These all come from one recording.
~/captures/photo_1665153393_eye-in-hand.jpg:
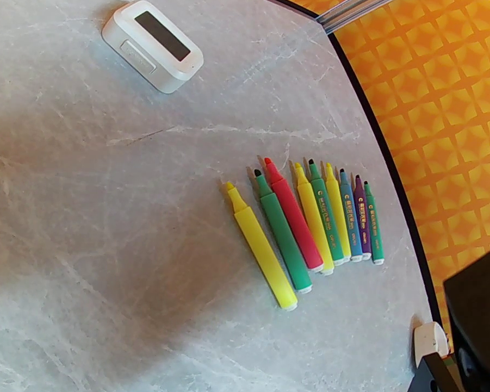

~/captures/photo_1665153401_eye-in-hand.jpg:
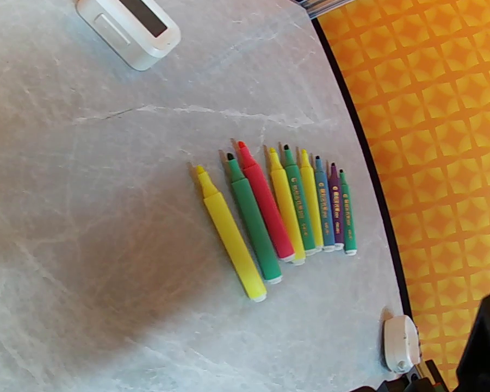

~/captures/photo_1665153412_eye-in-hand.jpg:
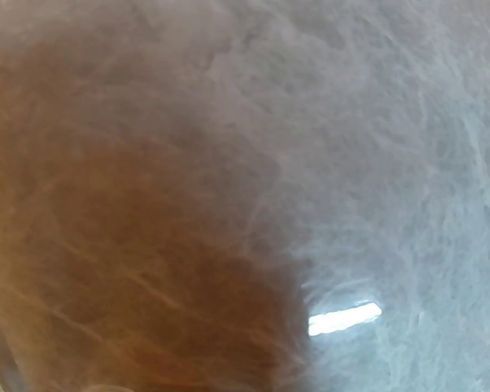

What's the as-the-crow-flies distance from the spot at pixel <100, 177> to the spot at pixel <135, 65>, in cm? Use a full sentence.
The distance from the spot at pixel <100, 177> to the spot at pixel <135, 65> is 2.3 centimetres.
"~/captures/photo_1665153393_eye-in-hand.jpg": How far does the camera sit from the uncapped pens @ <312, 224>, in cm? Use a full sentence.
The uncapped pens @ <312, 224> are at a depth of 37.1 centimetres.
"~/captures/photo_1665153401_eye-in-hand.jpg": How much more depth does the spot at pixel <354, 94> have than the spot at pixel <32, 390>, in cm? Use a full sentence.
The range offset of the spot at pixel <354, 94> beyond the spot at pixel <32, 390> is 55.2 centimetres.
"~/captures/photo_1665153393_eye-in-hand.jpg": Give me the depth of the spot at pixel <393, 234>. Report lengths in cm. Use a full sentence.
The distance between the lens and the spot at pixel <393, 234> is 55.9 centimetres.
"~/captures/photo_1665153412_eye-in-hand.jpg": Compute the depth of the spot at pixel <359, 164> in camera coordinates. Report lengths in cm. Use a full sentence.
Looking through the camera, the spot at pixel <359, 164> is about 7.6 centimetres away.
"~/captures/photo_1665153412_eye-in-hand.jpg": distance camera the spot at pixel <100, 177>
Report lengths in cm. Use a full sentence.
From where the picture was taken, the spot at pixel <100, 177> is about 6.7 centimetres away.
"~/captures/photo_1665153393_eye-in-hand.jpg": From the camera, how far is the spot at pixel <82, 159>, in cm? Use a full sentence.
Relative to the camera, the spot at pixel <82, 159> sits at a depth of 22.5 centimetres.
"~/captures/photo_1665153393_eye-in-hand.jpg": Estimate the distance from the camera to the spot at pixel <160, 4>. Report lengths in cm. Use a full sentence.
By my estimate, the spot at pixel <160, 4> is 33.6 centimetres from the camera.
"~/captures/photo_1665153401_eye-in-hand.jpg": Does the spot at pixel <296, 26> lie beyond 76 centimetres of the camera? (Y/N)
N.
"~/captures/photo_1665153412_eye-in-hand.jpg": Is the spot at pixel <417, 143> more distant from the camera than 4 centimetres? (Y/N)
Y.
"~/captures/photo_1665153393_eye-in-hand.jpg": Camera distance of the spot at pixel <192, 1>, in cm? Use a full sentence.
The spot at pixel <192, 1> lies at roughly 37.5 centimetres from the camera.
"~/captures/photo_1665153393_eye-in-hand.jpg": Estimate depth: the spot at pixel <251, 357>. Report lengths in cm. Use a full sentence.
The camera is separated from the spot at pixel <251, 357> by 27.1 centimetres.
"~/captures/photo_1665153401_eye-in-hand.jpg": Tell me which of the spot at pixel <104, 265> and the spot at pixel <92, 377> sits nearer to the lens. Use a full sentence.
Of the spot at pixel <92, 377> and the spot at pixel <104, 265>, the one nearer the lens is the spot at pixel <92, 377>.
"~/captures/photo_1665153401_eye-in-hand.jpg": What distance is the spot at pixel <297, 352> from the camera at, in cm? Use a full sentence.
From the lens, the spot at pixel <297, 352> is about 34.0 centimetres away.
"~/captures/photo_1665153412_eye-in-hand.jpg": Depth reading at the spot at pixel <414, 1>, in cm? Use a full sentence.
The spot at pixel <414, 1> appears at a camera distance of 7.0 centimetres.
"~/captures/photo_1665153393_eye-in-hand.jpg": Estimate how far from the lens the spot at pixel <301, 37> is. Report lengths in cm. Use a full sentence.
The spot at pixel <301, 37> sits 55.2 centimetres from the camera.
